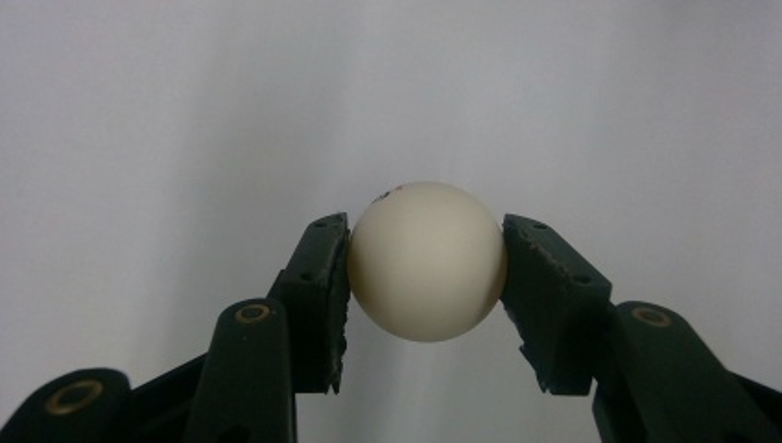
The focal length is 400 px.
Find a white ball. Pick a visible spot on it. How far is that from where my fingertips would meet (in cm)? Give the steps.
Where the fingertips would meet: pixel (425, 248), depth ≈ 11.4 cm
White ball: pixel (426, 246), depth ≈ 7.9 cm
Ahead = object depth - fingertip depth = 7.9 - 11.4 = -3.5 cm
Right of the fingertips ≈ -0.3 cm
Down from the fingertips ≈ -0.3 cm
Distance = sqrt(ahead^2 + right^2 + down^2) = sqrt((-3.5)^2 + (-0.3)^2 + (-0.3)^2) = 3.5 cm
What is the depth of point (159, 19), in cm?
19.6
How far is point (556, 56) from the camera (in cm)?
17.7
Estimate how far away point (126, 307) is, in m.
0.186
